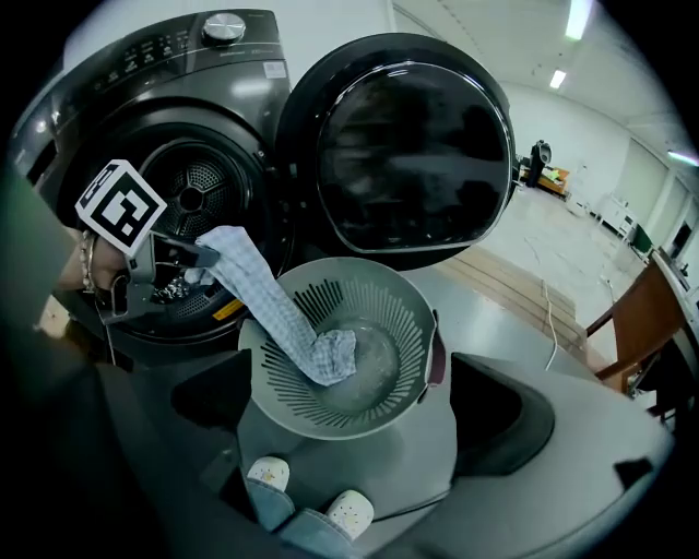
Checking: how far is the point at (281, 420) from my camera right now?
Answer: 17.6 centimetres.
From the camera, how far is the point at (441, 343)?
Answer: 23.9 centimetres.
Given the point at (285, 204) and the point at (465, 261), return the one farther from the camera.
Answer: The point at (465, 261).
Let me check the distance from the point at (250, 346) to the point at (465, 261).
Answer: 109.5 centimetres.
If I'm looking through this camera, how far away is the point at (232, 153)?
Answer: 20.6 centimetres.
